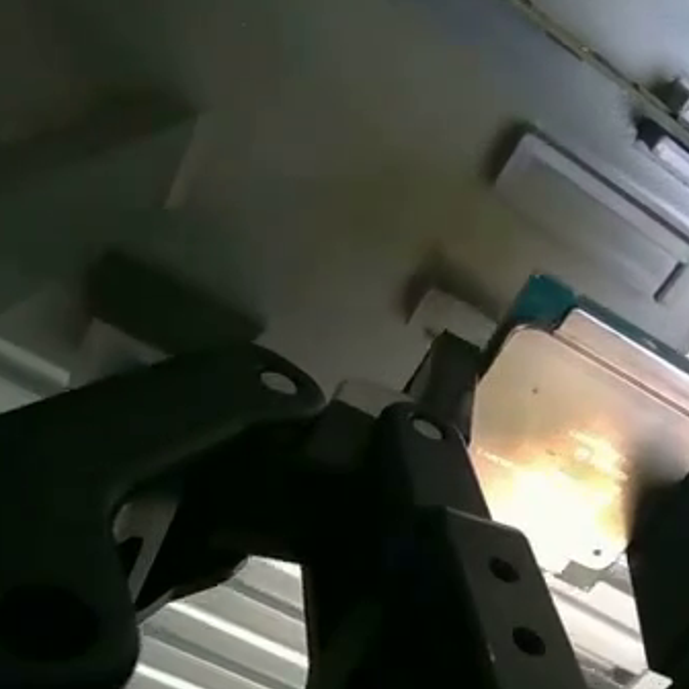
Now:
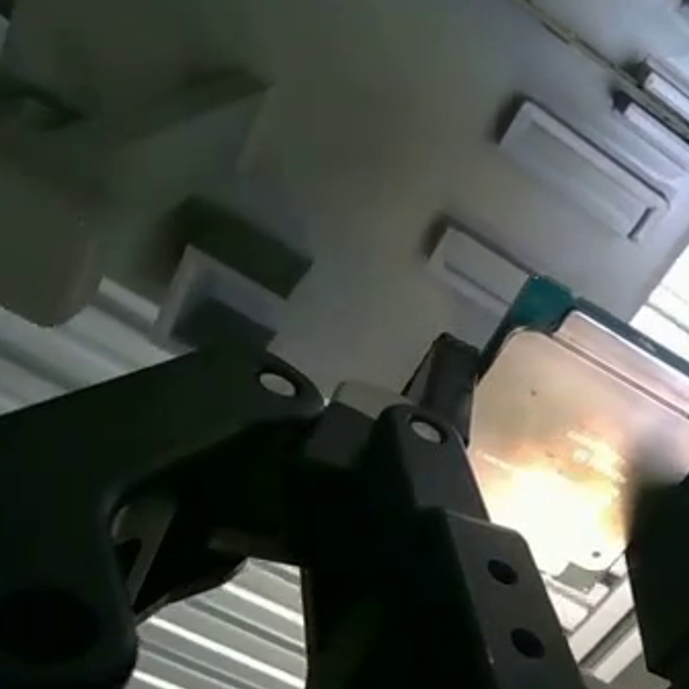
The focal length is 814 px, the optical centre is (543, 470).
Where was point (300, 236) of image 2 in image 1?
[248, 299]
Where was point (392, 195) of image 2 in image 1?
[360, 246]
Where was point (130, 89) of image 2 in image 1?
[26, 116]
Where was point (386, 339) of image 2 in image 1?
hidden
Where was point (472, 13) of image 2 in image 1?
[458, 19]
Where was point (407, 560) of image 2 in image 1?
on the gripper
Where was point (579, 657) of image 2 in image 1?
out of view
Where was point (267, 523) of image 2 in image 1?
on the gripper
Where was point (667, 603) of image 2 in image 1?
on the gripper
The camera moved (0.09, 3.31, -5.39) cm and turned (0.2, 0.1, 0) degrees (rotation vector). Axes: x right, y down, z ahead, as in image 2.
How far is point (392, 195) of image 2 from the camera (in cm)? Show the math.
Match in image 1: (360, 246)
Lens distortion: small
With the camera's turn undone = (360, 246) rotated by (-0.2, -0.1, 0) degrees = (359, 249)
Parallax in y = 249 - 195 = 54 px
Pixels from centre = 249 - 470 = -221 px
Depth = (focal length × move down - pixels from centre × move ahead) / parallax = (814 × 3.31 - (-221) × (-5.39)) / 54 = (2694.34 - 1191.19) / 54 = 1503.15 / 54 = 27.8 cm
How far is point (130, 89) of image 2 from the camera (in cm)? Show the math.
Match in image 1: (26, 116)
Lens distortion: too large to triangulate
Depth by eye ≈ 25.7 cm
